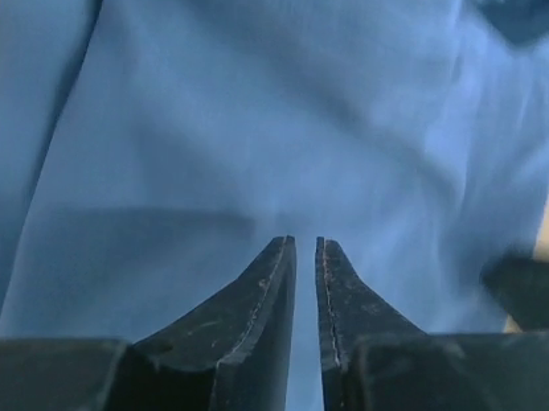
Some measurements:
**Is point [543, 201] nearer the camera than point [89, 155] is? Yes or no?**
No.

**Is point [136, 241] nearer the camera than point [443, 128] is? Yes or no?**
Yes.

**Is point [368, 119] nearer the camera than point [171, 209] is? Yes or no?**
No.

